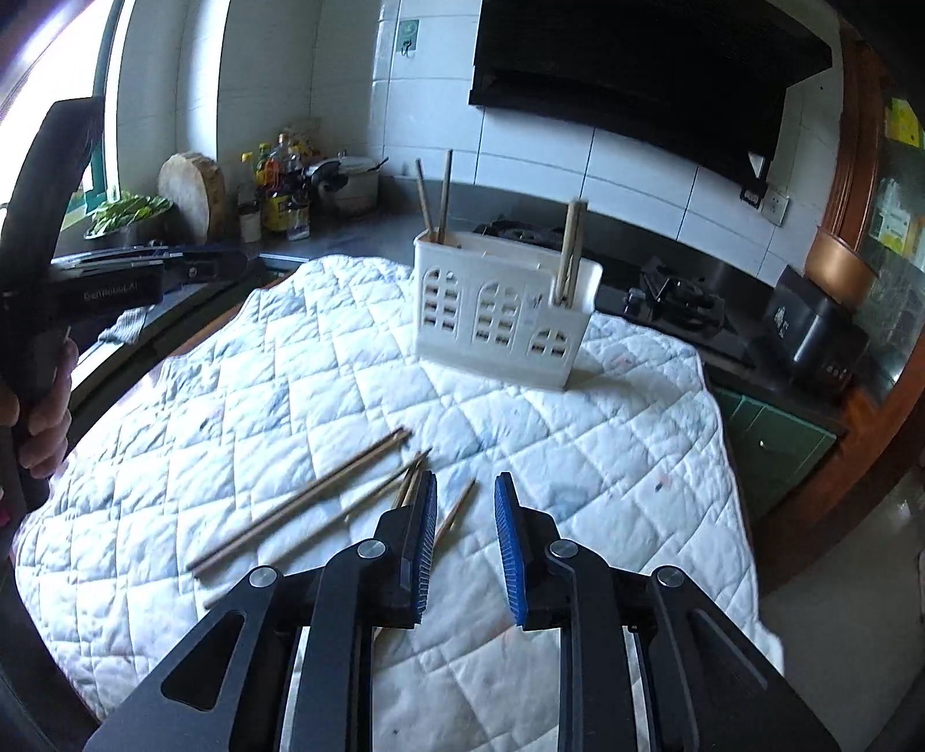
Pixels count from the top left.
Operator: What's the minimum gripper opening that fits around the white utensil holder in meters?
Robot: 0.183
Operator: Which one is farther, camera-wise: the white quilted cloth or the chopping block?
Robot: chopping block
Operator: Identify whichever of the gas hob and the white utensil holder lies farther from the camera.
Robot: gas hob
